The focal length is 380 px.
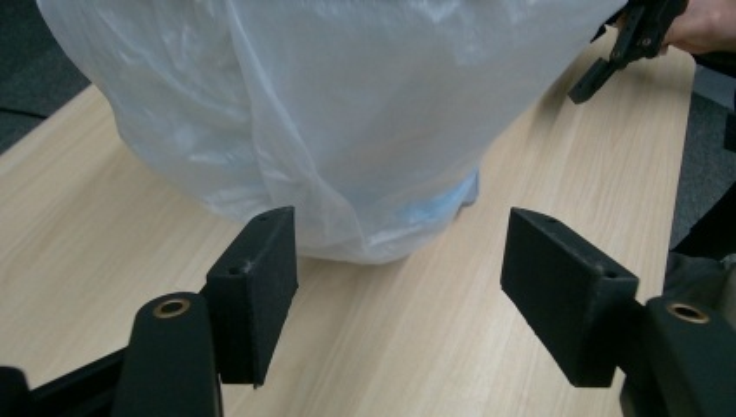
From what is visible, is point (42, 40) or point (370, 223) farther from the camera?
point (42, 40)

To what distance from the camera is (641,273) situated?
326mm

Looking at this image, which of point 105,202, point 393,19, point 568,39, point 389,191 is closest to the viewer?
point 393,19

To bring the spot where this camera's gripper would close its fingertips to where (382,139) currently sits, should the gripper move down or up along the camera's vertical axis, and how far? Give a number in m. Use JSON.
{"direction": "up", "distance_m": 0.036}

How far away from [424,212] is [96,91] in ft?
1.309

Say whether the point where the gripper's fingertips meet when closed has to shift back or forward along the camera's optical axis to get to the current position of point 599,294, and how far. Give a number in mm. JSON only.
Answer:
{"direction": "back", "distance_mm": 45}

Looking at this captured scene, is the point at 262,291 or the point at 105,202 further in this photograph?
the point at 105,202

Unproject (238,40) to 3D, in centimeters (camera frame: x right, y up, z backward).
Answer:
(-4.2, 5.5, -12.2)

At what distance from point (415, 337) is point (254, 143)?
0.210 metres

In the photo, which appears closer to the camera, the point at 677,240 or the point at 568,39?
the point at 568,39

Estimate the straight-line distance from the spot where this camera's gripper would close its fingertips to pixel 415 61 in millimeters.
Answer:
61

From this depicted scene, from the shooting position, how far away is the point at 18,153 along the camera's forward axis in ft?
1.209

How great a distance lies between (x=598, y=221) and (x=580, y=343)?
328mm

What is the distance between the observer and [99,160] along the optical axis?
366 millimetres

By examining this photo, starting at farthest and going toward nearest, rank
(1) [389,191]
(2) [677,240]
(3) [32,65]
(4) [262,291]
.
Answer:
(3) [32,65] → (2) [677,240] → (1) [389,191] → (4) [262,291]

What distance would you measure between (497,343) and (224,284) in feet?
0.909

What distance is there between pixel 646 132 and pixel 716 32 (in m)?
0.101

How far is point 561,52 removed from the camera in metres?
0.148

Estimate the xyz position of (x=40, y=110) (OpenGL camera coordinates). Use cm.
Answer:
(-108.2, 32.5, -123.6)

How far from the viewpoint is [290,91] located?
140 mm

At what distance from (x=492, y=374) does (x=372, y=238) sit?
0.151 metres

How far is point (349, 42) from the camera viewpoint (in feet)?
0.412

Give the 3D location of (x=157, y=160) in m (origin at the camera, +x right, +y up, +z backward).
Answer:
(-0.099, 0.022, -0.175)

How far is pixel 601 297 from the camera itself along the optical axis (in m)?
0.069

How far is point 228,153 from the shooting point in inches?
6.55

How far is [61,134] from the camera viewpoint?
381 mm

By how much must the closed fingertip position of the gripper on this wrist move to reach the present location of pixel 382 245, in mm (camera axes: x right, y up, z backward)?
(0, -16, -124)
